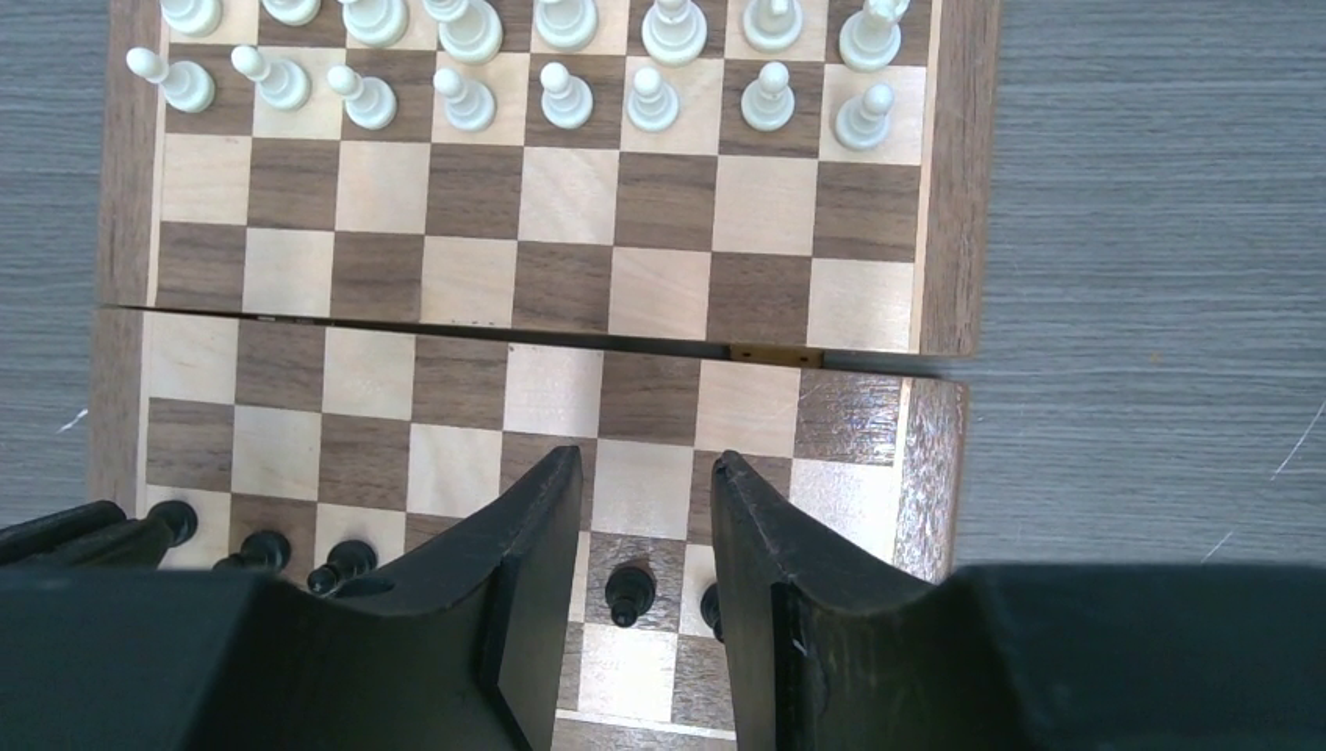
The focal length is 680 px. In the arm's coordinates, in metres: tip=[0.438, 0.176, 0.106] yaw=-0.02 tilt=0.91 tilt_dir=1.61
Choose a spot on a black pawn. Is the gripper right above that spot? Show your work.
Black pawn: at (630, 592)
Spot straight below the gripper: (660, 448)
Error right in the image ~ -0.009 m
Error up in the image ~ -0.044 m
Image right, in the arm's axes = (cos(yaw), sin(yaw)) = (cos(-0.02), sin(-0.02)) = (1.000, -0.020)
Image up, in the arm's axes = (-sin(yaw), cos(yaw)) = (0.020, 1.000)
Move = error right * image right + error up * image up = -0.009 * (1.000, -0.020) + (-0.044) * (0.020, 1.000) = (-0.010, -0.044) m
New position = tip + move = (0.438, 0.176) + (-0.010, -0.044) = (0.428, 0.132) m
Length of the move = sqrt((-0.010)**2 + (-0.044)**2) = 0.045 m
Lined up (within 0.02 m)? 0.045 >= 0.02, so no
